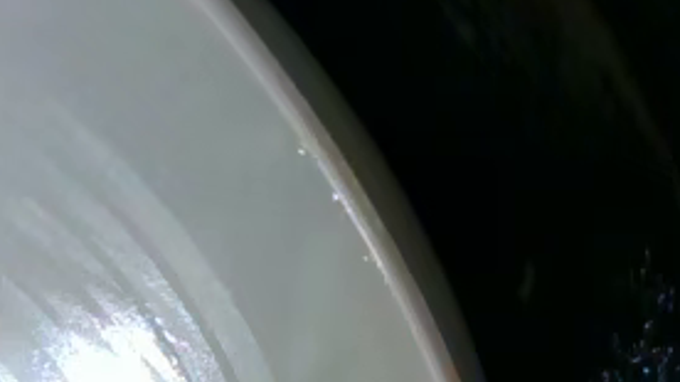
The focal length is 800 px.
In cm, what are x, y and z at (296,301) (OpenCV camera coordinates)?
(-0.5, 1.3, 9.5)

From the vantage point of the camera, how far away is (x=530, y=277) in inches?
3.30

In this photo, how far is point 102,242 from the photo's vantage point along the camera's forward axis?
0.346ft

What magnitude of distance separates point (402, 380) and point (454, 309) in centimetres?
1.1

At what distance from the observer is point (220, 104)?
0.091 metres

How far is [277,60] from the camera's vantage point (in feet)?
0.288

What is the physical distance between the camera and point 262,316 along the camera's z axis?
0.098 meters

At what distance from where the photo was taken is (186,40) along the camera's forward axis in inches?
3.58

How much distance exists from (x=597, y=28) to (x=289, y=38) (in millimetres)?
32

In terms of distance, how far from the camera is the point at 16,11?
0.329 feet

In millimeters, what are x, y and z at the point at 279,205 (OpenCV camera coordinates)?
(-6, 2, 92)

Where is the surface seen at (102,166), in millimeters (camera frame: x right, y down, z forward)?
(-27, -2, 102)

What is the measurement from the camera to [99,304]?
0.358ft

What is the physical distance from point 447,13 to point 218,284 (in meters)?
0.043

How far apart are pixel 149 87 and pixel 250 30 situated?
0.047ft

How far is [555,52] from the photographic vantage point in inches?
3.02

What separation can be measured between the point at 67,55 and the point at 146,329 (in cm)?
3.4

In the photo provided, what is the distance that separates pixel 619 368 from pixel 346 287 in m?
0.032
